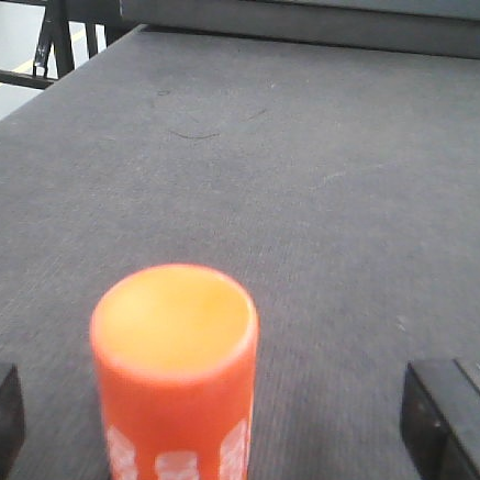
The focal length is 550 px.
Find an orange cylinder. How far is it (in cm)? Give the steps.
Location: (175, 328)
Edges: (101, 395), (252, 395)
Apparent size = 252 − 101 = 151 px
Physical size ≈ 3.8 cm
Distance from the camera = focal length × physical size / apparent size = 550 × 3.8 / 151 = 13.8 cm
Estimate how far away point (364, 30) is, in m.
0.579
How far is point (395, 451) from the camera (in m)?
0.197
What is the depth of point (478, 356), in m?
0.238
